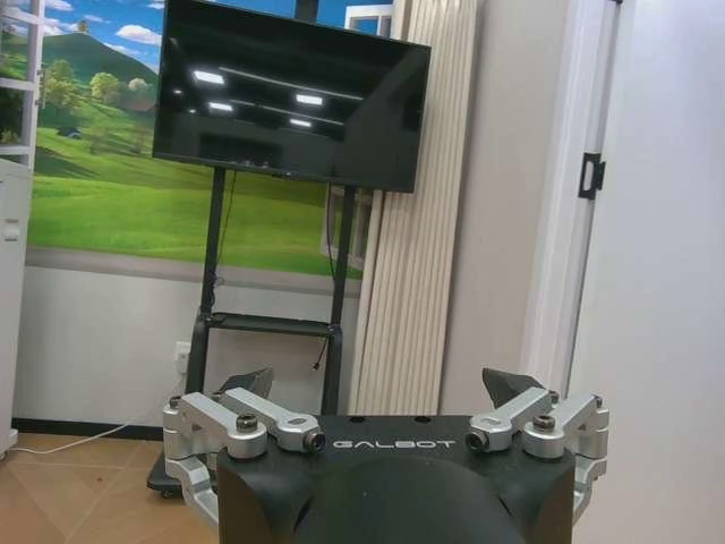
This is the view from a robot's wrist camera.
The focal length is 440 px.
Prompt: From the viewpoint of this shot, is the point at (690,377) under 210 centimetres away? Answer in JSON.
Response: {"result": true}

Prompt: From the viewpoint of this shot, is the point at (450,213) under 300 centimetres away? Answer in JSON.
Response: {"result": true}

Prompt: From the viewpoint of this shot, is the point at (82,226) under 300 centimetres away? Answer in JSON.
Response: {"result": true}

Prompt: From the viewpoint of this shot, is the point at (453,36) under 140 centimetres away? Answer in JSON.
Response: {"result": false}

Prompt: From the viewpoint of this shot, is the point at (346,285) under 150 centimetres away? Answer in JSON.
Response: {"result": false}

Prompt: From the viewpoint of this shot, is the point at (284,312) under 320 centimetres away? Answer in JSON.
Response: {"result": true}

